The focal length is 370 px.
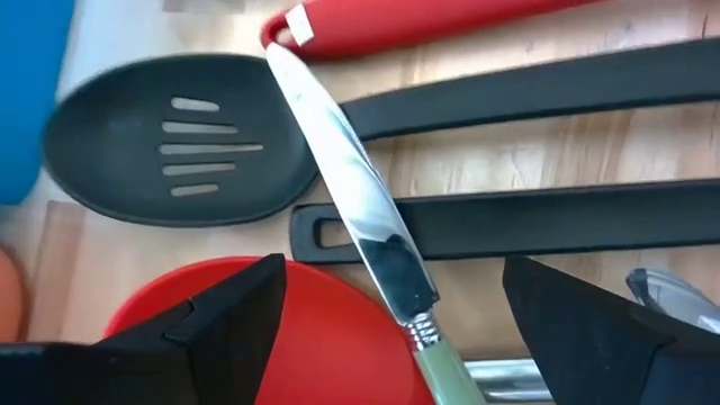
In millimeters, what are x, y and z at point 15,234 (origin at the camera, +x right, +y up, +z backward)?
(-147, -12, -152)

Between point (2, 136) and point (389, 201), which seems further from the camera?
point (2, 136)

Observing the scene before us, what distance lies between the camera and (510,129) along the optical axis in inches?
4.20

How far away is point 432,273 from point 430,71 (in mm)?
63

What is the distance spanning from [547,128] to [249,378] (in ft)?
0.337

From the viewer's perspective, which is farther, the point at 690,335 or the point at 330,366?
the point at 330,366

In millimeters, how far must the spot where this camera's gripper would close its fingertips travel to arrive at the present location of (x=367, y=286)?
15

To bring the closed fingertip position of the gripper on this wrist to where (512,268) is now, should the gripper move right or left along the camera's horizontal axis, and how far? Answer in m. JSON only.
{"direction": "right", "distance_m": 0.032}

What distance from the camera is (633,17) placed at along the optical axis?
0.323 ft

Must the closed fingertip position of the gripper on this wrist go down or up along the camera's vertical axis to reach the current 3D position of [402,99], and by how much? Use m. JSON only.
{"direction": "up", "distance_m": 0.050}

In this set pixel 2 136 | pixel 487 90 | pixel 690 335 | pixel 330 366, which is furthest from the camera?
pixel 2 136

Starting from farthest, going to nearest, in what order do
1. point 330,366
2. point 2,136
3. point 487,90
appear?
point 2,136 → point 330,366 → point 487,90

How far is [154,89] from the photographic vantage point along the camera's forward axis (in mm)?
126

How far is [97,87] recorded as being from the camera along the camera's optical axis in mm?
122

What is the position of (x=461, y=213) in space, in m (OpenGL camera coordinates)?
(0.028, -0.002, -0.103)

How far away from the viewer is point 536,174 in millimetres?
105

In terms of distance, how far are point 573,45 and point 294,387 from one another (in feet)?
0.455

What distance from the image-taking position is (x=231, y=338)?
7.3cm

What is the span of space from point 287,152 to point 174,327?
7.0cm

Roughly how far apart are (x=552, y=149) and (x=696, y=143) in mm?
35

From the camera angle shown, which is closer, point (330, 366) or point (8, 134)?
point (330, 366)

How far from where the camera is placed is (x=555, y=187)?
10.4 cm

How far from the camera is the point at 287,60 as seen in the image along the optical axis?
11.4cm

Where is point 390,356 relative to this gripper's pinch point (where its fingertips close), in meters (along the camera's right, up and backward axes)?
(-0.001, -0.029, -0.006)

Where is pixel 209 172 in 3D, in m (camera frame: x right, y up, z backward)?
(-0.053, 0.012, -0.126)

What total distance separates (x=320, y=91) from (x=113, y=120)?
0.244 feet

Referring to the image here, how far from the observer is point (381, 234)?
0.339ft
